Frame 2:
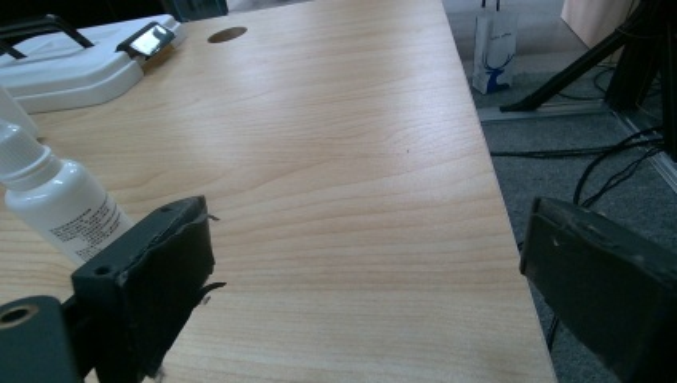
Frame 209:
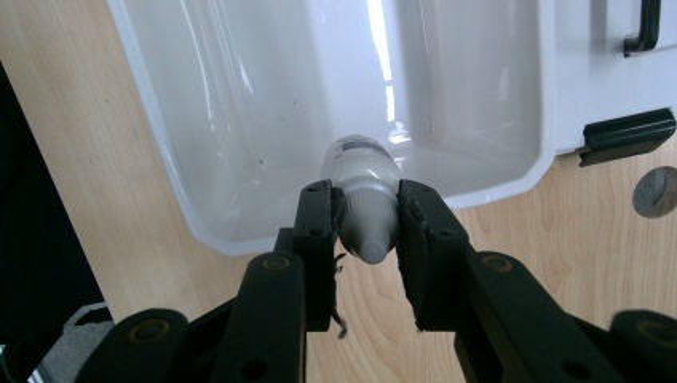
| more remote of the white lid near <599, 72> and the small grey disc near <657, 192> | the small grey disc |
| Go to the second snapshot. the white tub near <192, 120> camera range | 20.4 cm |
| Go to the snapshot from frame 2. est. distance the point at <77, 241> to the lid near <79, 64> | 27.8 cm |
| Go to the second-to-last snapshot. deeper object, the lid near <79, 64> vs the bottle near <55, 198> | the lid |
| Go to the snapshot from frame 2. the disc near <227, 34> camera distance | 42.2 cm |
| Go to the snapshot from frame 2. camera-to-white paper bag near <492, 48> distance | 127.7 cm |
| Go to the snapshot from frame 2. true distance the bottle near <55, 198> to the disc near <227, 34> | 34.8 cm |
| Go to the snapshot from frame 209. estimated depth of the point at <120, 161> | 27.6 cm |
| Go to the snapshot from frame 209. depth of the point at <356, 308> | 32.6 cm |
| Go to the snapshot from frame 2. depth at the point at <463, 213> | 15.3 cm |
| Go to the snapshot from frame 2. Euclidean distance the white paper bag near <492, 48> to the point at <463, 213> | 134.9 cm |
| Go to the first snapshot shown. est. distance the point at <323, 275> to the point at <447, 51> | 21.8 cm |
